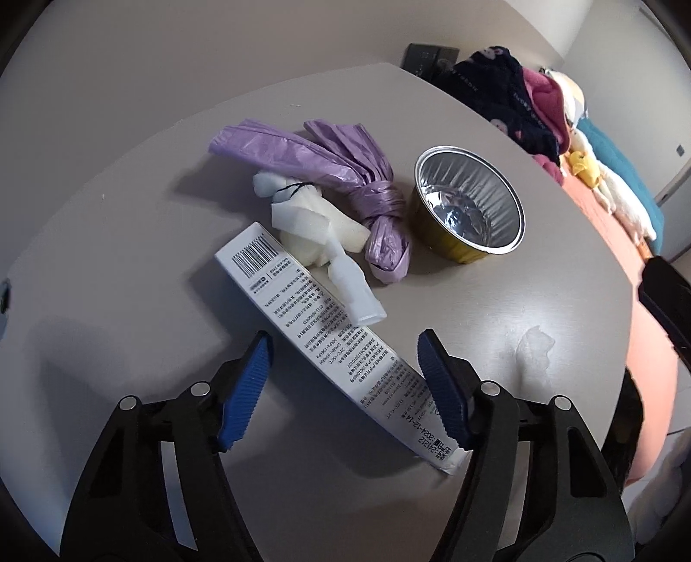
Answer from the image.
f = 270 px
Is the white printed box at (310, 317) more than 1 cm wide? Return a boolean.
true
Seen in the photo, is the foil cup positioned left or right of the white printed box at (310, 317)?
right
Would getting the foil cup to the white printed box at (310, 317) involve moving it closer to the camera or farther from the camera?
closer
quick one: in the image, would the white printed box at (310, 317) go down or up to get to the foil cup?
up
